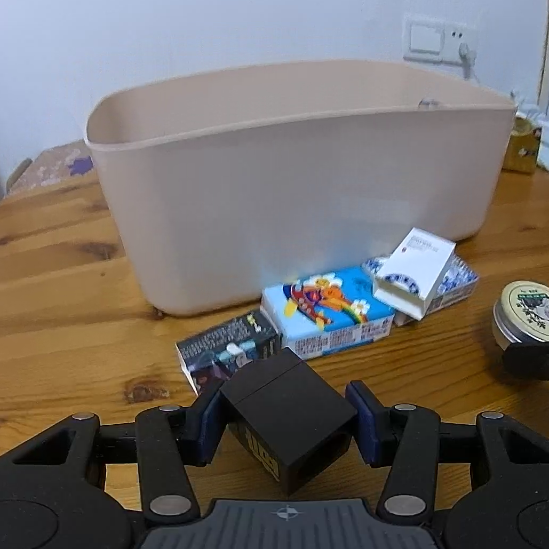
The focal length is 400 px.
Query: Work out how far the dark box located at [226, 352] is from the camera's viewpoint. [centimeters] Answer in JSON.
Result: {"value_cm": 19.2}
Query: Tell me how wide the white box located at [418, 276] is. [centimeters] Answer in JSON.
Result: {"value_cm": 3.3}
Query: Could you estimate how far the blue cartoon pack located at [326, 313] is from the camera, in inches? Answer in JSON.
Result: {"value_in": 8.3}
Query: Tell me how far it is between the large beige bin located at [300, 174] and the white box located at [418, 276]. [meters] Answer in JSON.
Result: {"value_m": 0.085}
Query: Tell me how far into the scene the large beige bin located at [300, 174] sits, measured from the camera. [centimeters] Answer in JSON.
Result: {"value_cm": 19.1}
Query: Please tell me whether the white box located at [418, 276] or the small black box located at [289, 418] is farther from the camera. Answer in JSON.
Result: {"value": "white box"}
